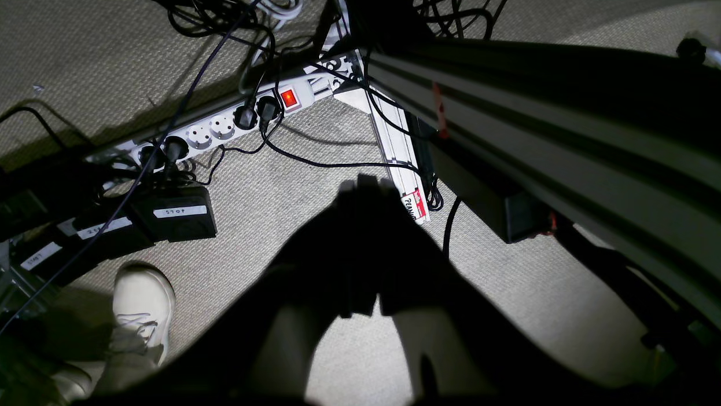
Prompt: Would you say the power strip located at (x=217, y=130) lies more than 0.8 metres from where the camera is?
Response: no

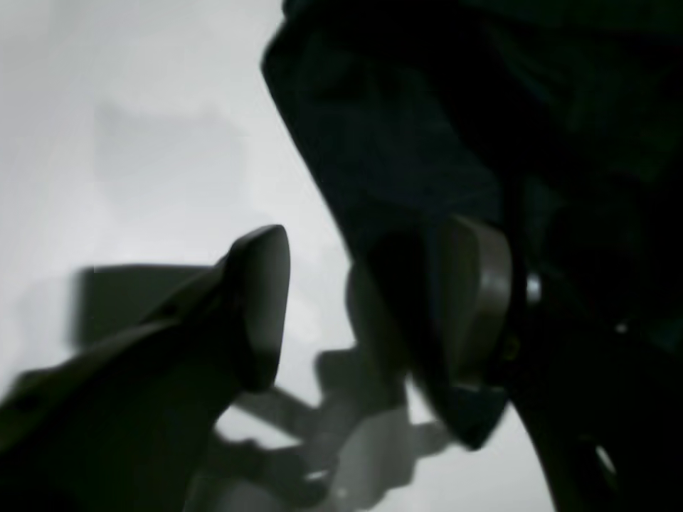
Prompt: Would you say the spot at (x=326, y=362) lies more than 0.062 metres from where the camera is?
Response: yes

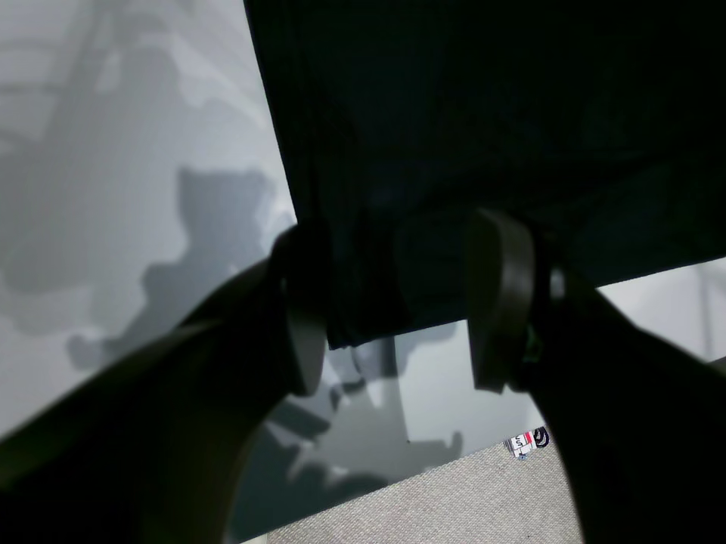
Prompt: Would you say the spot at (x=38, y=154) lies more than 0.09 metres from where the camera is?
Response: yes

